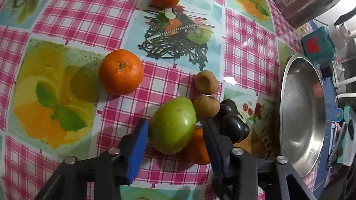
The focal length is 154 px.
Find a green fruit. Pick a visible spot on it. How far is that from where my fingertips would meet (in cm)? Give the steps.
Where the fingertips would meet: pixel (173, 121), depth ≈ 13.1 cm
Green fruit: pixel (171, 130), depth ≈ 11.5 cm
Forward = object depth - fingertip depth = 11.5 - 13.1 = -1.6 cm
Right of the fingertips ≈ -0.2 cm
Down from the fingertips ≈ 0.3 cm
Straight-line distance = √(forward² + right² + down²) = √((-1.6)² + (-0.2)² + 0.3²) = 1.6 cm
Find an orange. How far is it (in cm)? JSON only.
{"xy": [197, 147], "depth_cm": 12.4}
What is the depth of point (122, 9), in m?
0.16
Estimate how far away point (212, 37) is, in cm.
18.9
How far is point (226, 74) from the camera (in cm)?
18.4
